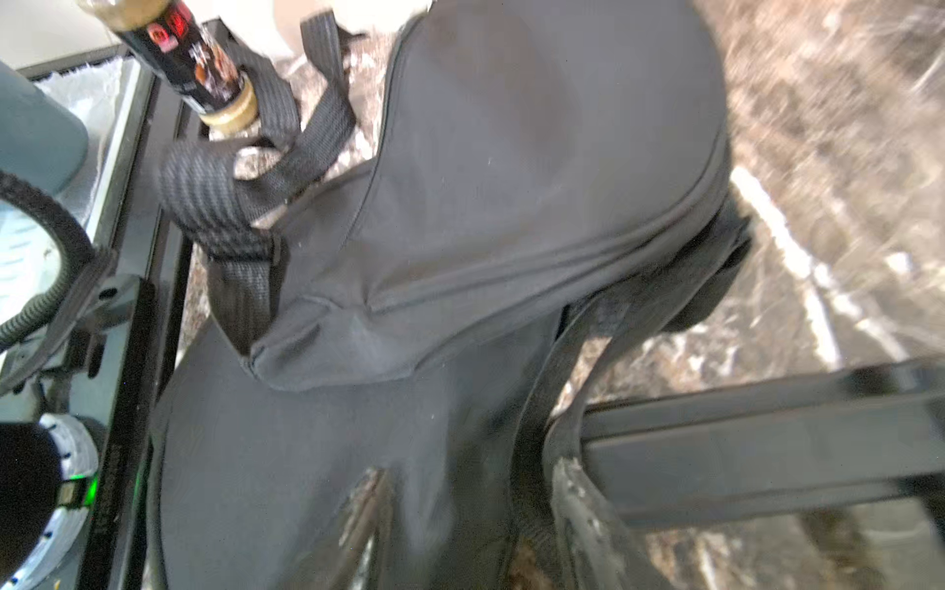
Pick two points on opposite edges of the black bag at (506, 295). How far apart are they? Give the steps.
True span ≈ 21.7 cm
Edge pixels: (209, 295), (721, 295)
Span in the image = 721 − 209 = 512 px
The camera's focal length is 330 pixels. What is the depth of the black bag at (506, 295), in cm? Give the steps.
Distance = focal length × true span / span in the image = 330 × 21.7 / 512 = 14.0 cm
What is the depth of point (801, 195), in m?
0.16
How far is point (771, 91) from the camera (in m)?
0.18
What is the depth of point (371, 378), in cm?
13.2
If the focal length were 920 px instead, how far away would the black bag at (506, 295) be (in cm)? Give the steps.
Distance = focal length × true span / span in the image = 920 × 21.7 / 512 = 39.0 cm
